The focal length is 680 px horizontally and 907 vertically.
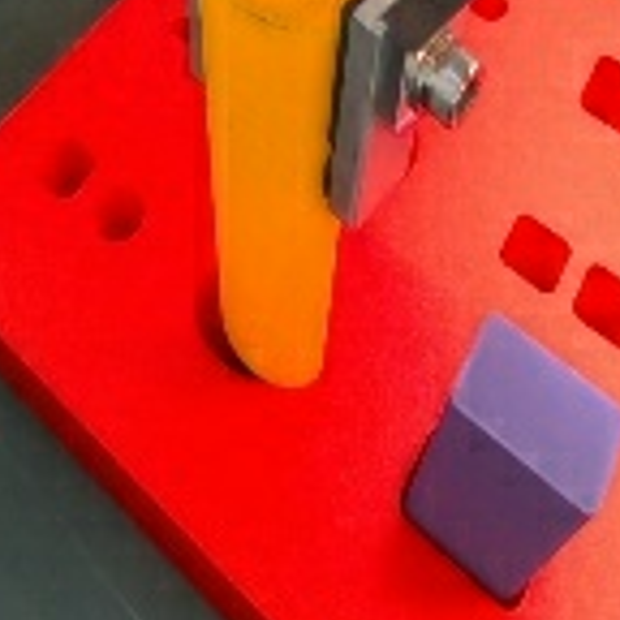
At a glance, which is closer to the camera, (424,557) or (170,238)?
(424,557)

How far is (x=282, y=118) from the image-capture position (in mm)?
127

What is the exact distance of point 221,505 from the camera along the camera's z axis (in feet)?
0.605

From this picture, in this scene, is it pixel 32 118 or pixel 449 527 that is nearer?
pixel 449 527

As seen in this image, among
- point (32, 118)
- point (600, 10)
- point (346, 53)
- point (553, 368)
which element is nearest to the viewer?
point (346, 53)

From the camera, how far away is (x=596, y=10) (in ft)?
0.886

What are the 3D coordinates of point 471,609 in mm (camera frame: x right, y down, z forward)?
(40, 57, 179)

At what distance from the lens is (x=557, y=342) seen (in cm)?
21.0

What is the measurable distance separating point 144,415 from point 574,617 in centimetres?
12.0

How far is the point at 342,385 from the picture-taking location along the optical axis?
201 millimetres

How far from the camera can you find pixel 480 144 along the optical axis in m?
0.239

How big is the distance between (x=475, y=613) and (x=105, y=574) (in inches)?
4.63

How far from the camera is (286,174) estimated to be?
0.451 ft

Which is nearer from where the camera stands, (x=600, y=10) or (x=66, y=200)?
(x=66, y=200)

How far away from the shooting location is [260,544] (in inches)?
7.12

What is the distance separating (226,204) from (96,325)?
7.1cm

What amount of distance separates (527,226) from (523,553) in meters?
0.098

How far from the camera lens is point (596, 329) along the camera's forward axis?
23.6cm

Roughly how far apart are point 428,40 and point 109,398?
125mm

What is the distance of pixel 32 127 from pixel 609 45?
0.217 metres

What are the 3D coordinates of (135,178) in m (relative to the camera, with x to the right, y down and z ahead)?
(-0.060, -0.034, 0.225)

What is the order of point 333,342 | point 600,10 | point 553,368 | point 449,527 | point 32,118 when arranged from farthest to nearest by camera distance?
point 600,10 → point 32,118 → point 333,342 → point 449,527 → point 553,368

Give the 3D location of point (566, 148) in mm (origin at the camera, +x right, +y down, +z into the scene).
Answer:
(89, -43, 241)
